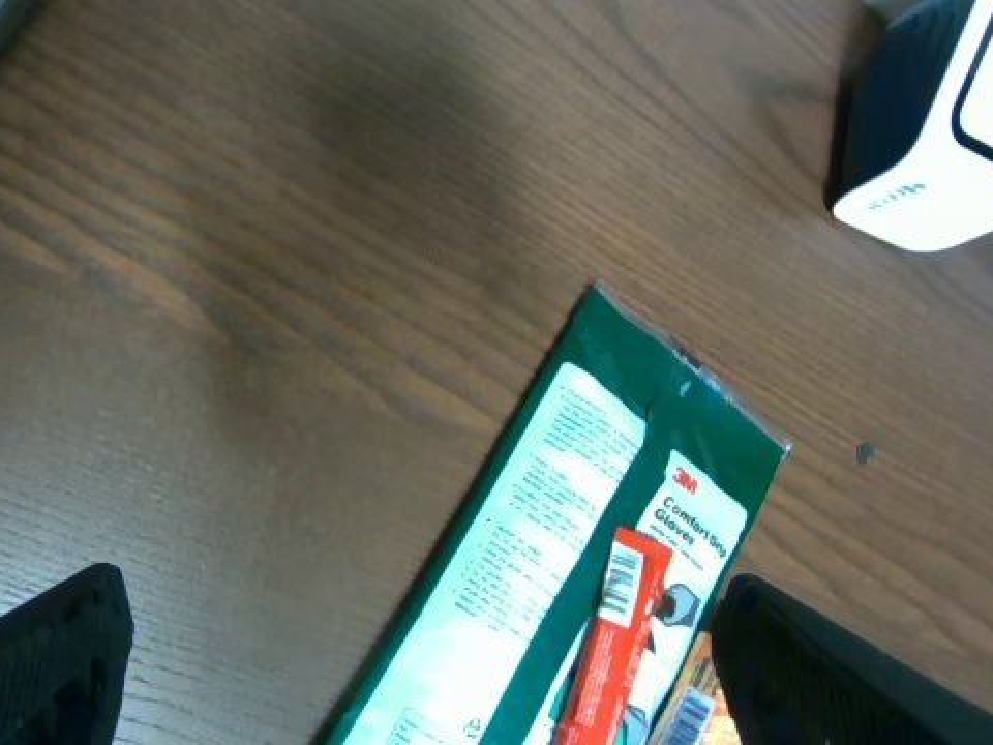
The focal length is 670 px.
Query: Which direction and how far sideways to align the fingertips with the white scanner in centimetres? Answer in a sentence.
Result: Lining my fingers up with the white scanner takes a sideways move of 27.0 cm right.
Query: In this image, how far are the gripper's fingertips from the red bar wrapper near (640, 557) in centimetres? Answer in a sentence.
Result: Right now, the red bar wrapper is 23.4 cm from the gripper tips.
Query: Tell me the along-axis distance from the gripper's tips to the green packet. Report lengths in centimetres. Answer in a sentence.
Result: The fingertips would draw even with the green packet after a forward move of 19.4 cm.
Query: is the green packet left of the jaws
(Y/N)
Result: N
Query: Estimate the distance from the camera to the white scanner. Report lengths in centimetres. Answer in a sentence.
Result: The camera depth at the white scanner is 33.2 cm.
